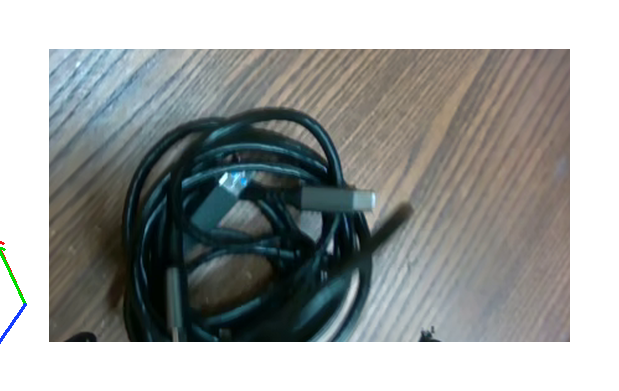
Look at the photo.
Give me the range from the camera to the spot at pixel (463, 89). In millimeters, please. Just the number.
232
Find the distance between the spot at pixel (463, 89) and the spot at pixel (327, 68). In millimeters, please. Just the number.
84
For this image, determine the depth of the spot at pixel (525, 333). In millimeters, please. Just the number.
279
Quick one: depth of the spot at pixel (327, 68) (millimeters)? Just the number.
194
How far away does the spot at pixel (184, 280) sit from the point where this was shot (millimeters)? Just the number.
157
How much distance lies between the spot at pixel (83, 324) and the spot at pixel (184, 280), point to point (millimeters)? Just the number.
48
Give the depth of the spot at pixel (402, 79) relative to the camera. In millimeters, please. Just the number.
214
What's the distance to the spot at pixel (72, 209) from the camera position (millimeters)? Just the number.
150
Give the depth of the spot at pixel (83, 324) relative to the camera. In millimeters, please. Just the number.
155
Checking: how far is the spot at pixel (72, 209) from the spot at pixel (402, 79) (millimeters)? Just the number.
167
